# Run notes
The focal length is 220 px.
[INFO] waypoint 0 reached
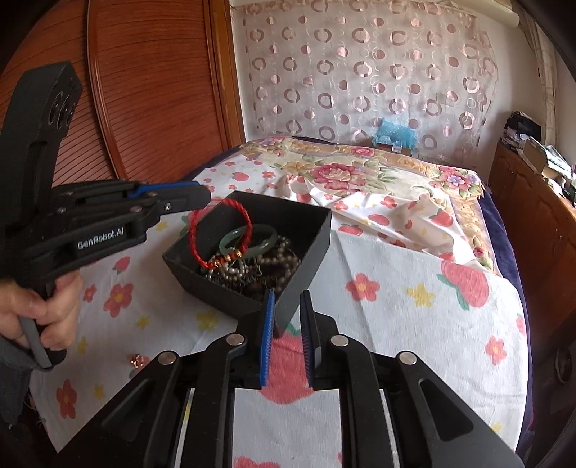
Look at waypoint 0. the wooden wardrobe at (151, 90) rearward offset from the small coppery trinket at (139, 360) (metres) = 0.504
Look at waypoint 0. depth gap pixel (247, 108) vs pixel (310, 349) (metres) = 1.881
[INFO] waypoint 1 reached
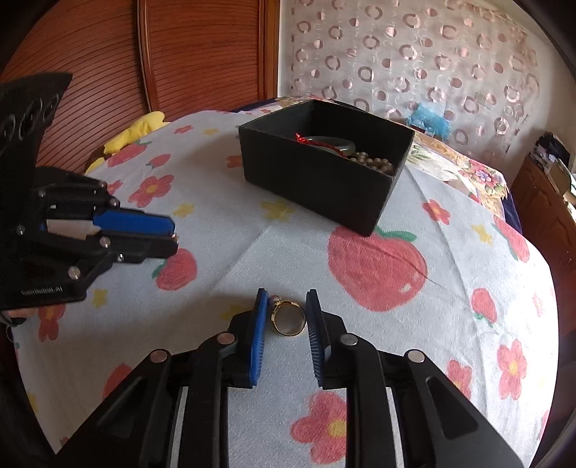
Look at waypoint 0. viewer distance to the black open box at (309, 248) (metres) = 0.183
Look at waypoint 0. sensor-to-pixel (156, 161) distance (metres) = 0.842
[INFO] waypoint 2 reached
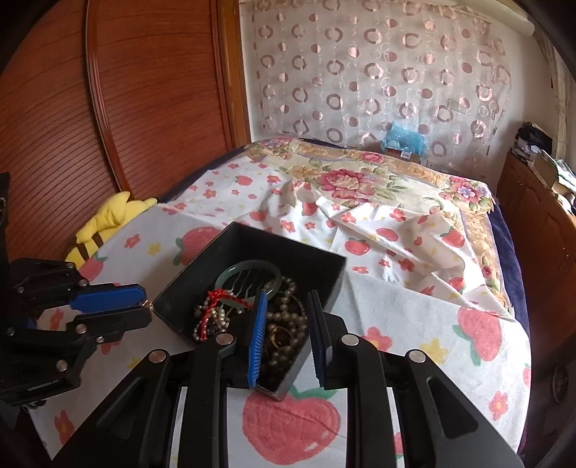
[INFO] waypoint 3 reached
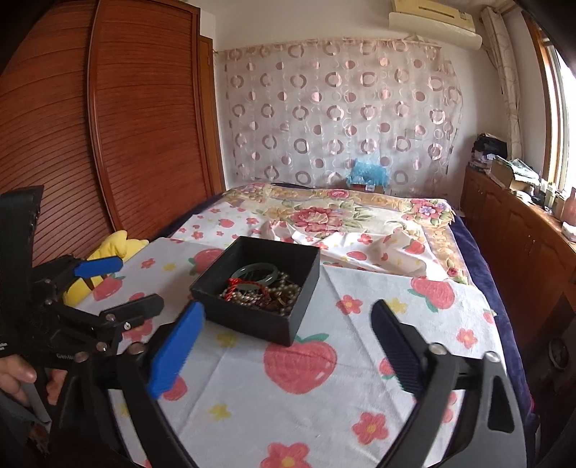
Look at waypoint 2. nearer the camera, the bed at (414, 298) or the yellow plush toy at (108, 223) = bed
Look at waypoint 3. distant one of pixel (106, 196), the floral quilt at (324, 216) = floral quilt at (324, 216)
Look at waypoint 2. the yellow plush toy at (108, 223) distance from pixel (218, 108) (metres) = 0.896
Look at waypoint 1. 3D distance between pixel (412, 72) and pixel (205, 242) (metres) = 2.033
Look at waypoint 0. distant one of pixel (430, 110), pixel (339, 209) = pixel (430, 110)
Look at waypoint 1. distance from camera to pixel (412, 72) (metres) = 1.176
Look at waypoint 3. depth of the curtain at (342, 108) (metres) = 1.651
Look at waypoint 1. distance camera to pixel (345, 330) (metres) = 0.085
